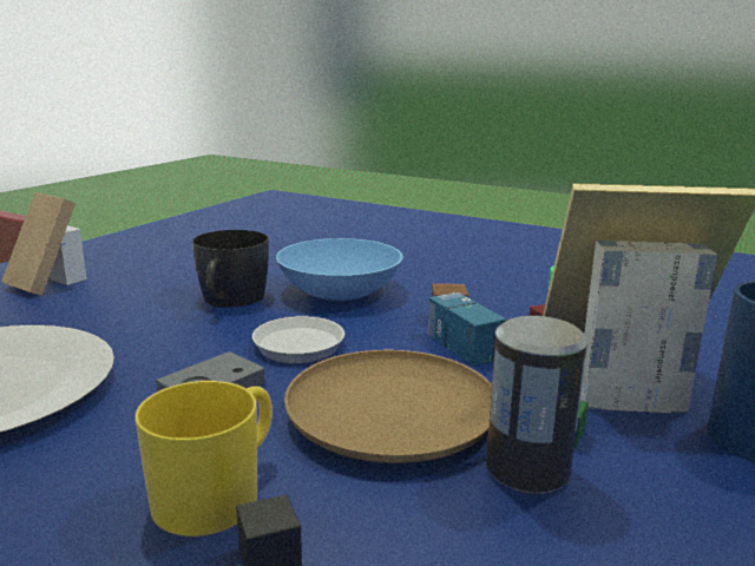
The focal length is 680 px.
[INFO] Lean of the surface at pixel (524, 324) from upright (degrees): 90
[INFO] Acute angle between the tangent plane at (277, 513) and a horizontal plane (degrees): 0
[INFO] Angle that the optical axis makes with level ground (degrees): 19
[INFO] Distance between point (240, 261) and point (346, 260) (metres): 0.19
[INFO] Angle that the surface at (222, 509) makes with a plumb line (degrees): 3
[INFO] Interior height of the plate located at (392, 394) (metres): 0.02
